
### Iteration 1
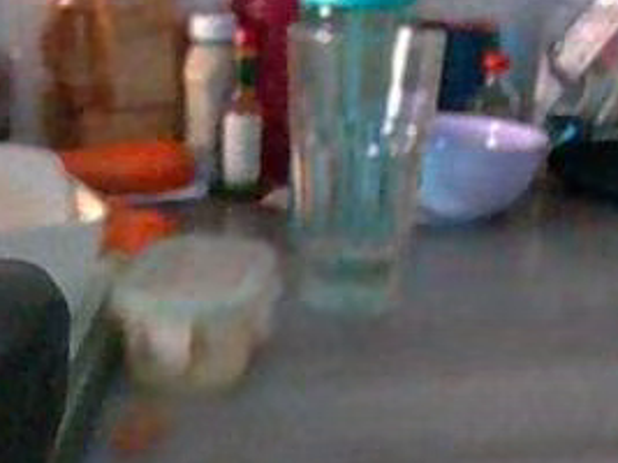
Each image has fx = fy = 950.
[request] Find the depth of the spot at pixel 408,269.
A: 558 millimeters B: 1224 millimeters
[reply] A
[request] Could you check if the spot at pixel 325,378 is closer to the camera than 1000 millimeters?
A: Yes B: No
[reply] A
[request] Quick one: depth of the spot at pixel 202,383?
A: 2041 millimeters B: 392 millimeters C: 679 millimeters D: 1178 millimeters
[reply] B
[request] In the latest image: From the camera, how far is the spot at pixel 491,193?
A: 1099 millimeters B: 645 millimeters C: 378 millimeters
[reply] B

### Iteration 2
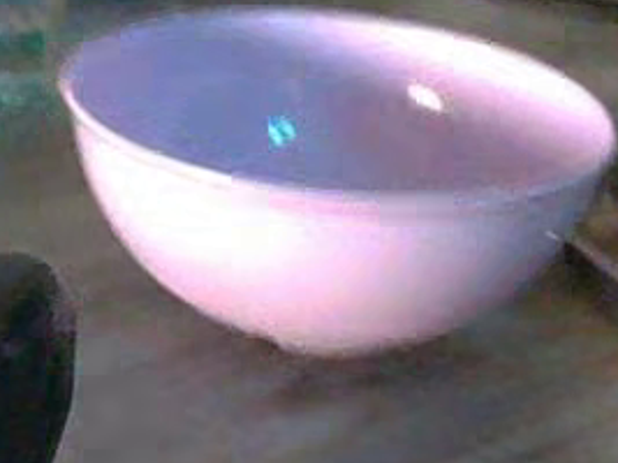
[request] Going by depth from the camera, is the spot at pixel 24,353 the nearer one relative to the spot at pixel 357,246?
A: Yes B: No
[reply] A
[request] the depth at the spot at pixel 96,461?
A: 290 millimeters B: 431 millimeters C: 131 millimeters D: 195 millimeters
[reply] D
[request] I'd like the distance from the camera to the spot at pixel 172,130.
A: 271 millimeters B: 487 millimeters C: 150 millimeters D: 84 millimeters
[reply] A
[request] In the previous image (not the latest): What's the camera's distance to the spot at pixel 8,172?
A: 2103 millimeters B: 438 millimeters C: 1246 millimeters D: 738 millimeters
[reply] B
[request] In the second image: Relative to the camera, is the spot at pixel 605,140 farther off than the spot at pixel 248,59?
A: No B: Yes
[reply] A
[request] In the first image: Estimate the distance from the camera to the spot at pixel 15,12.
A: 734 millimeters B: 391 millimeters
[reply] A
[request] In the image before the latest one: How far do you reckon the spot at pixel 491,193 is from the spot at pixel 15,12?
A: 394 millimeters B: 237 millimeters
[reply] A
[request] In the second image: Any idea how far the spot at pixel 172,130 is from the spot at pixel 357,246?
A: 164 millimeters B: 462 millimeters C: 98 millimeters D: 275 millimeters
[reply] C
